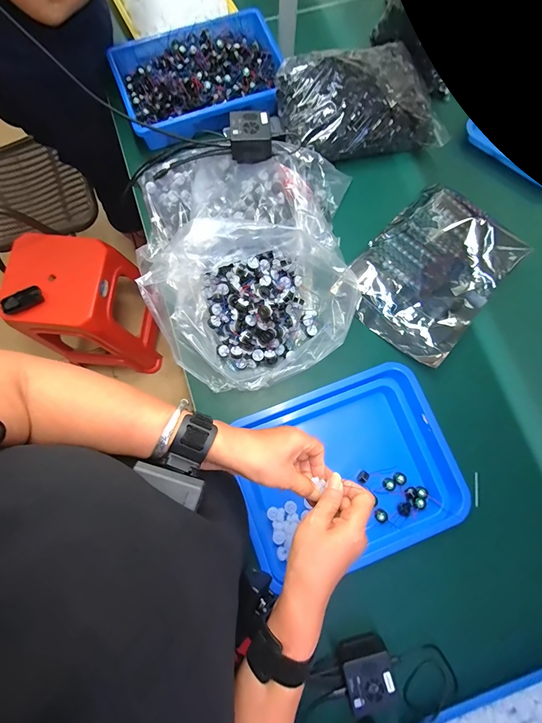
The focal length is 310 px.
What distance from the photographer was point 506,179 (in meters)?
0.726

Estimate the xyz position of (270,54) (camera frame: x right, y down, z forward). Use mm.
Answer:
(-1, -713, 712)

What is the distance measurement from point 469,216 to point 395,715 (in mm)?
894

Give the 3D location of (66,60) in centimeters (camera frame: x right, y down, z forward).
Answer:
(-41.6, -61.2, 62.4)

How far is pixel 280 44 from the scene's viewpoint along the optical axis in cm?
72.2

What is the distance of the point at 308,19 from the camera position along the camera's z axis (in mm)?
779

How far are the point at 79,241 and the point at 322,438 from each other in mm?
924

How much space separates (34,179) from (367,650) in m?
1.676

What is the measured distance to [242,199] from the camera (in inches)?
22.94

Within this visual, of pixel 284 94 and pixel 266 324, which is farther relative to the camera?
pixel 284 94

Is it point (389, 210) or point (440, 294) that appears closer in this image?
point (440, 294)

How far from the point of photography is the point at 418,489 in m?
0.552

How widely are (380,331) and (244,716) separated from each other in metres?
0.565

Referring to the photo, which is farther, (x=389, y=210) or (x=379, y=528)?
(x=389, y=210)

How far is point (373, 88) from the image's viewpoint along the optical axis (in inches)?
24.49

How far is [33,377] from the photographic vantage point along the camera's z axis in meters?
0.255

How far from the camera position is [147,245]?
25.37 inches

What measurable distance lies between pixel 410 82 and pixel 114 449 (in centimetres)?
88.2

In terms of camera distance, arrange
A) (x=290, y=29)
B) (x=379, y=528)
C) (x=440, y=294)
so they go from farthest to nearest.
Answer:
(x=290, y=29)
(x=440, y=294)
(x=379, y=528)

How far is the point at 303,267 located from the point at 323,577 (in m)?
0.480

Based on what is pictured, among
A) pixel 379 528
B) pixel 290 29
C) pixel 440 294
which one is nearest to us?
pixel 379 528

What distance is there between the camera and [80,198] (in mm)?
1109

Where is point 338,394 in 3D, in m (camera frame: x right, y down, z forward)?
(0.126, 0.060, 0.568)
